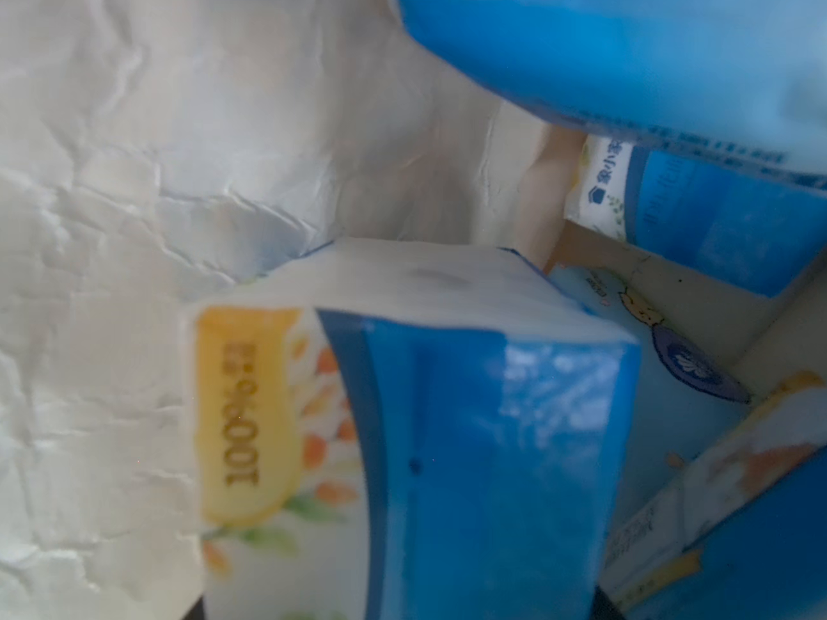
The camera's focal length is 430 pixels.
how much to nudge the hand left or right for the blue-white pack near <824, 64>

Best guess: 1.9 in to the right.

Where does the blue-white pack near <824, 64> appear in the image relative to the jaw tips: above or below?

The blue-white pack near <824, 64> appears above the jaw tips in the image.

